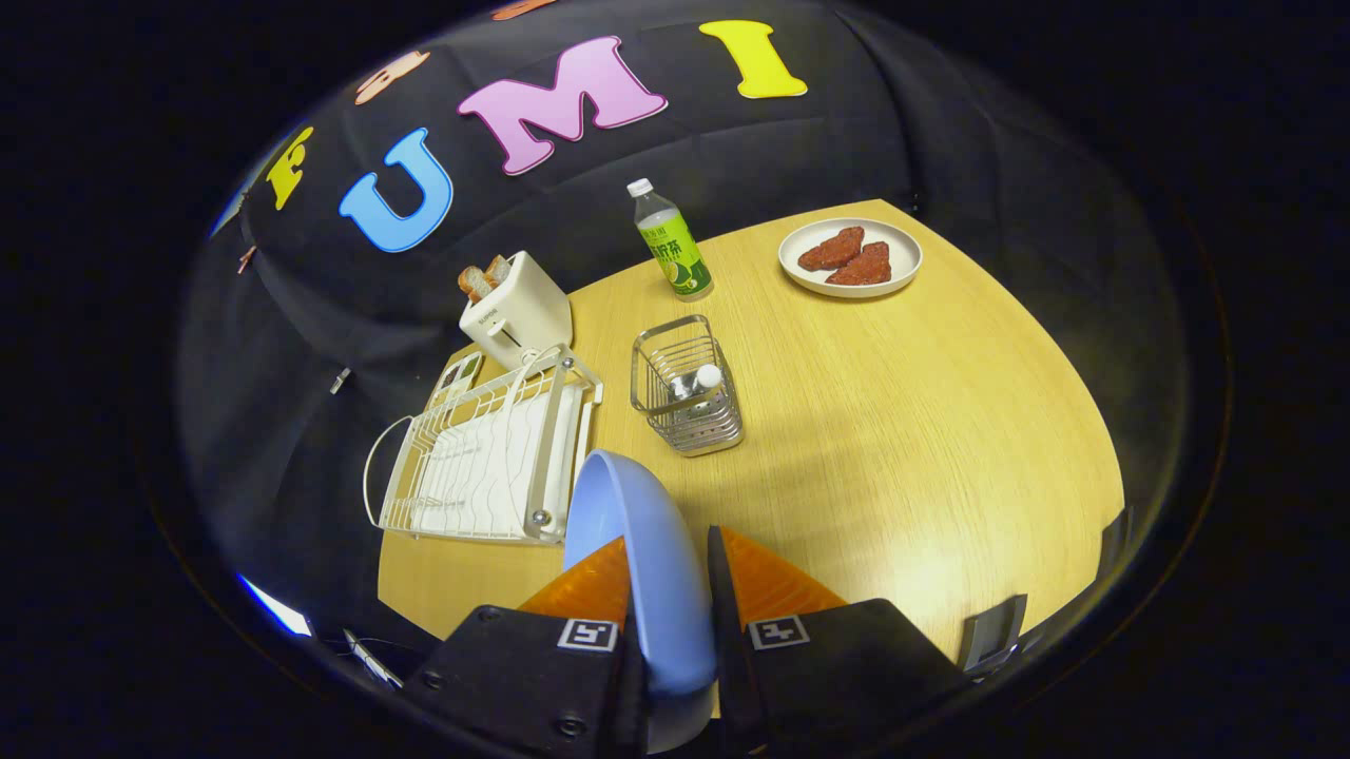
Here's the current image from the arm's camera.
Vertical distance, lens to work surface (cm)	28.4
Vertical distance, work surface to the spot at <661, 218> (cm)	14.8
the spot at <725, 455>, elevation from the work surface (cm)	0.0
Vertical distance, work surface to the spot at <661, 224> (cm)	14.2
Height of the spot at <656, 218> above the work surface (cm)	15.1
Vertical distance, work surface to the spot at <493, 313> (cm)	14.6
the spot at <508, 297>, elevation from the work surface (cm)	15.1
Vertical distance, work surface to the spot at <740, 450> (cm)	0.0
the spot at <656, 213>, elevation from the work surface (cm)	15.8
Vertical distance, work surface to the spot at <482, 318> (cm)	15.0
